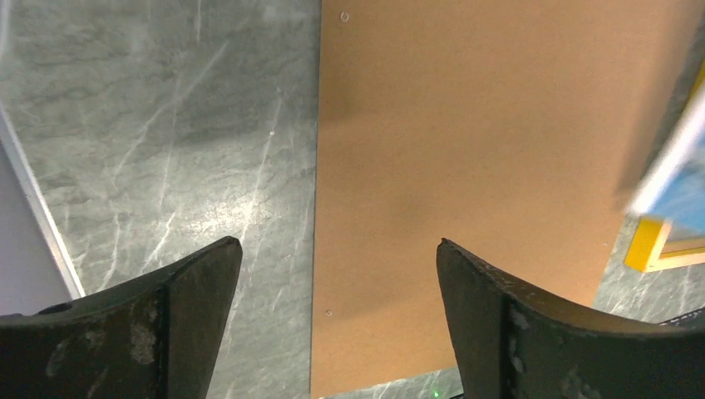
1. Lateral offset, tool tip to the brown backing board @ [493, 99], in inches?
4.1 inches to the right.
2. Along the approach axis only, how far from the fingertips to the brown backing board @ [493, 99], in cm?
13.3 centimeters.
